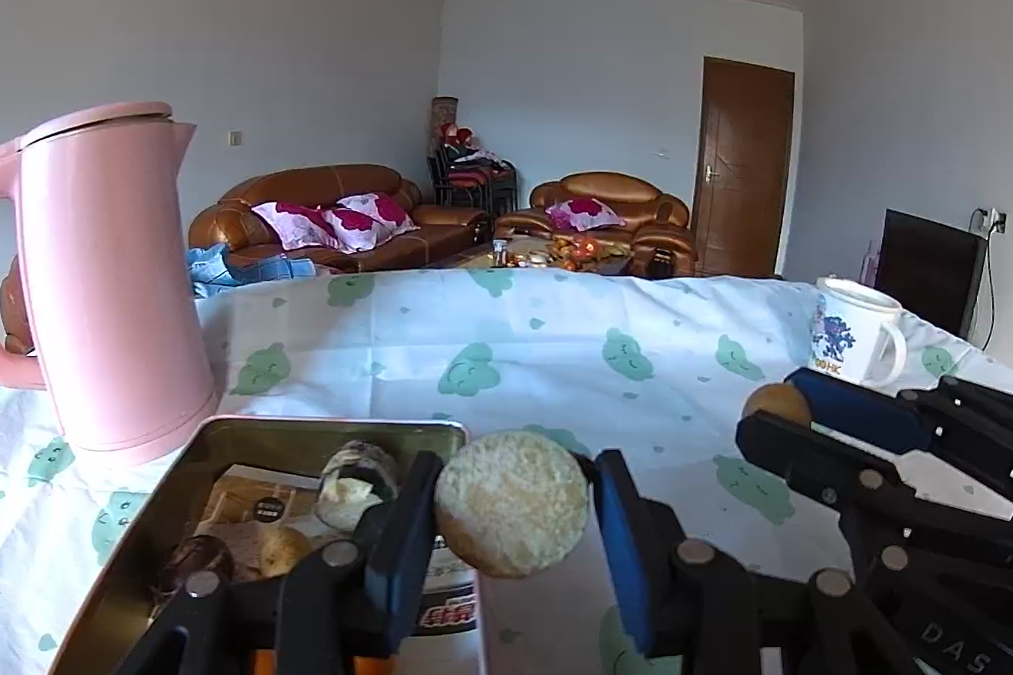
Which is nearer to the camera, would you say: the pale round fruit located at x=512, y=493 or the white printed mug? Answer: The pale round fruit.
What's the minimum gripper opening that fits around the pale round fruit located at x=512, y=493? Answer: ~0.034 meters.
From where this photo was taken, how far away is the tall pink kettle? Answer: ~0.218 meters.
